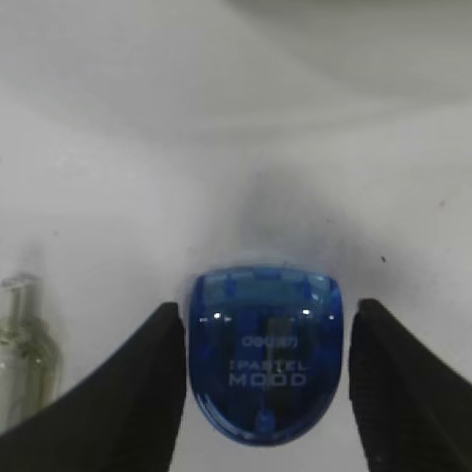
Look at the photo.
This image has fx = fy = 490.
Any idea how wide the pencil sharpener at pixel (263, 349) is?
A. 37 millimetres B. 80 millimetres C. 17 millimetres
A.
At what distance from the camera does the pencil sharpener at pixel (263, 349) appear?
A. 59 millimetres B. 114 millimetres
B.
